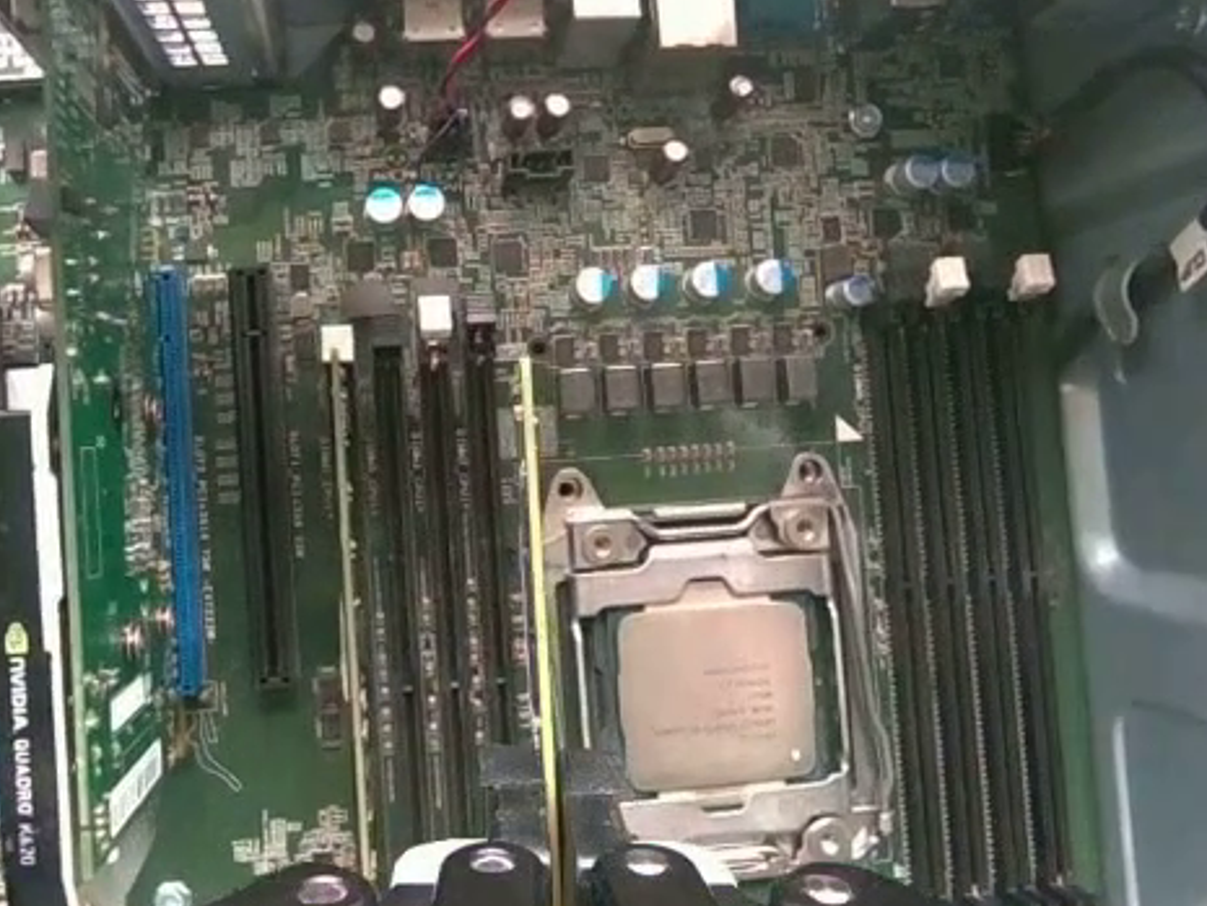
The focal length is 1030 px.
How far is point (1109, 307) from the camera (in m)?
0.227
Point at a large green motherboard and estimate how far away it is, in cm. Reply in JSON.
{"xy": [195, 408], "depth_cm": 22.8}
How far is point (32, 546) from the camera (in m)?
0.157
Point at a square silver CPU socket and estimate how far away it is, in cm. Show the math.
Pixel: (715, 676)
Edge pixels: (622, 703), (813, 685)
Span in pixels = sqrt((813 - 622)^2 + (703 - 685)^2) = 192 px
Actual span ≈ 4.3 cm
Distance = focal length * actual span / span in pixels = 1030 * 4.3 / 192 = 23.1 cm
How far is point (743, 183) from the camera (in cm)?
24.2
